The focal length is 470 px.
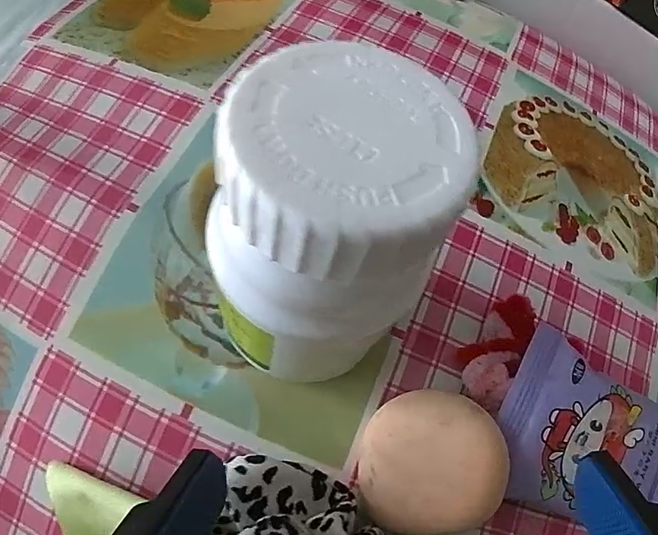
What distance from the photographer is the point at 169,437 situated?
149 mm

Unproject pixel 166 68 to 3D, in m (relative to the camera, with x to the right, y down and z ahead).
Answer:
(-0.084, -0.101, 0.211)

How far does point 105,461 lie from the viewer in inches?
5.56

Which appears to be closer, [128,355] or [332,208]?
[332,208]

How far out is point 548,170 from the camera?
0.727ft

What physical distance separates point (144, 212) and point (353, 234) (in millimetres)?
134

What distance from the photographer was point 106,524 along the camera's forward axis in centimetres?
11.9

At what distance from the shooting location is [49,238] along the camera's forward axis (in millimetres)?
169

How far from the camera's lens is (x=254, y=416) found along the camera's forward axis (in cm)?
15.6

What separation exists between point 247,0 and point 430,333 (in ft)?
0.702

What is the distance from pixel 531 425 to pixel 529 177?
132mm

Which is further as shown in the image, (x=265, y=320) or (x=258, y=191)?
(x=265, y=320)

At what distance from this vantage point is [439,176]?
0.081 meters

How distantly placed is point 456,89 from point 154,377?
0.664 feet

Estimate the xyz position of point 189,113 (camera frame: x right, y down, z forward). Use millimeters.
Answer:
(-66, -72, 202)

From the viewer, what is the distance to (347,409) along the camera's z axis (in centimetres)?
16.1

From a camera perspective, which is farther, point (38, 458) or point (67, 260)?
point (67, 260)

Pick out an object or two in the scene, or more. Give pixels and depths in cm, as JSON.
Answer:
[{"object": "peach ball", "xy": [437, 463], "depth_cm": 12.4}, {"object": "leopard-print cloth", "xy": [307, 520], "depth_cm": 11.7}]
